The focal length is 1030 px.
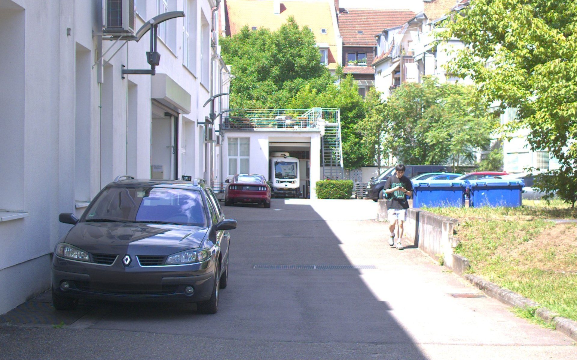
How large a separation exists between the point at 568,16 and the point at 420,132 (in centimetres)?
4921

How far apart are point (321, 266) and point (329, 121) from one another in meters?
41.5

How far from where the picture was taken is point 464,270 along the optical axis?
1630 cm

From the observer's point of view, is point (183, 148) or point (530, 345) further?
point (183, 148)

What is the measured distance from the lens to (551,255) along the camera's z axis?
15627 millimetres

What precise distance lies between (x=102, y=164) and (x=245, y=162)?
145 feet

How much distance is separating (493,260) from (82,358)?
896 cm

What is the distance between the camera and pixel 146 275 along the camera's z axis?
404 inches

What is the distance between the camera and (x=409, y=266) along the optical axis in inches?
710

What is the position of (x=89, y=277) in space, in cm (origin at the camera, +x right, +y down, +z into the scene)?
(-199, 101, 1038)

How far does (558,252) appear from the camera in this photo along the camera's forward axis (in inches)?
621

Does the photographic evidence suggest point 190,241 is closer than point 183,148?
Yes

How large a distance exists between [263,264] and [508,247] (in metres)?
4.35

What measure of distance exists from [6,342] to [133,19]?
23.7ft

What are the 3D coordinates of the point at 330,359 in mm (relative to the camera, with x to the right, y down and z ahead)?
(371, 1543, 8706)

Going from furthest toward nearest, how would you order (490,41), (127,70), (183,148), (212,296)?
(183,148), (490,41), (127,70), (212,296)

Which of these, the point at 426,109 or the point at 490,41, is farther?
the point at 426,109

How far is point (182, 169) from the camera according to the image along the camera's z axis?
97.7 ft

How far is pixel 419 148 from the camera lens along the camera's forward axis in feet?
218

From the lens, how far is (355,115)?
70492mm

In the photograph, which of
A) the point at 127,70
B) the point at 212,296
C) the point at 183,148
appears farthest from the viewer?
the point at 183,148

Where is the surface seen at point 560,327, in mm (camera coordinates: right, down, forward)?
(2790, 1530, 10507)

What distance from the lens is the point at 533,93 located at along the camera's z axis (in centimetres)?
1862
